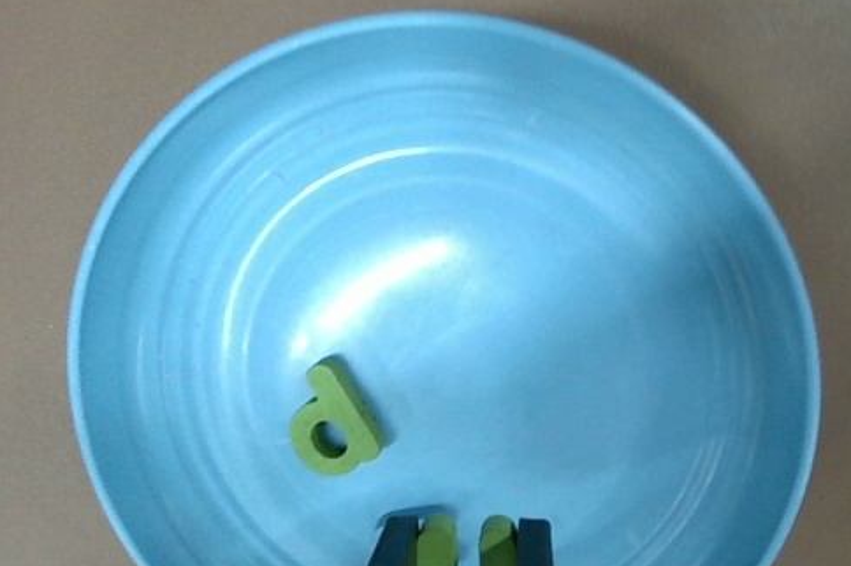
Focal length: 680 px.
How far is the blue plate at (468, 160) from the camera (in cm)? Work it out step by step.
True size: about 19.2 cm
Opposite edges: (71, 321), (811, 317)
Size in pixels = sqrt((811 - 71)^2 + (321 - 317)^2) = 740 px
Distance = focal length * true size / size in pixels = 680 * 19.2 / 740 = 17.6 cm
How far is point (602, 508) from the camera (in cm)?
20.5
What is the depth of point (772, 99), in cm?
18.1
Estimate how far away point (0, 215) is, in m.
0.205
